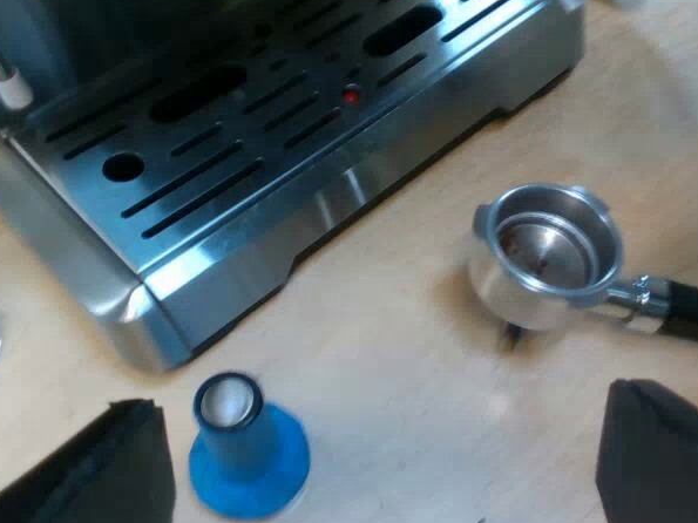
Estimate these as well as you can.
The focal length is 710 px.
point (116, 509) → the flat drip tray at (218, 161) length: 10.3 inches
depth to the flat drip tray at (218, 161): 13.4 inches
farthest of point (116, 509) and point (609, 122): point (609, 122)
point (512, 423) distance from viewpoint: 12.6 inches
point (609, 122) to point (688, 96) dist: 2.2 inches
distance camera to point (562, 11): 15.9 inches
